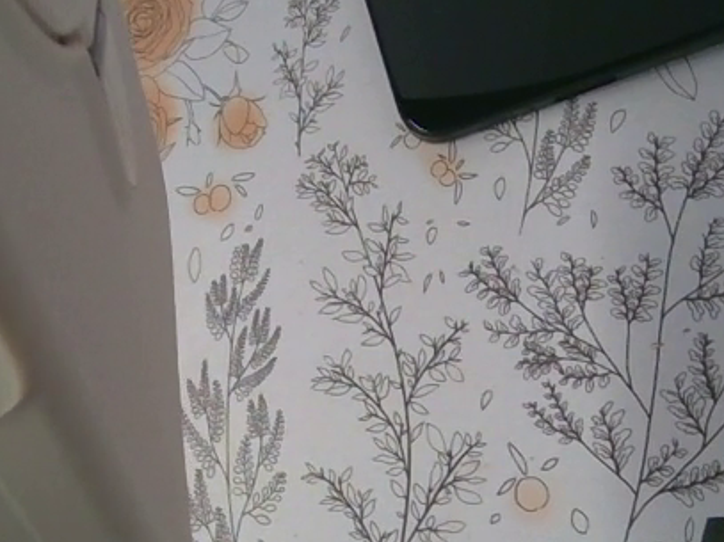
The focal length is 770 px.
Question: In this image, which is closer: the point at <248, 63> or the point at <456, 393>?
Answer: The point at <456, 393>.

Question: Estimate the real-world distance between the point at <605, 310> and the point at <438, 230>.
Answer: 2.0 inches.

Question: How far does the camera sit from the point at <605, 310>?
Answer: 8.3 inches.

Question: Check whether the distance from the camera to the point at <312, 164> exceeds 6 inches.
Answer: Yes.

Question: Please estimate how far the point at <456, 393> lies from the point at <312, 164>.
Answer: 3.3 inches.

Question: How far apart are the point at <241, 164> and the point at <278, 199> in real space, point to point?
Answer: 0.7 inches.

